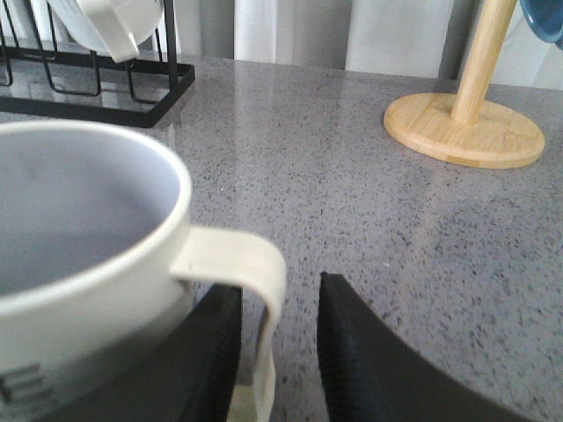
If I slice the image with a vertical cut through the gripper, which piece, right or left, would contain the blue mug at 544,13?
right

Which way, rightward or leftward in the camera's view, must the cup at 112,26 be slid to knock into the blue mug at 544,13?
rightward

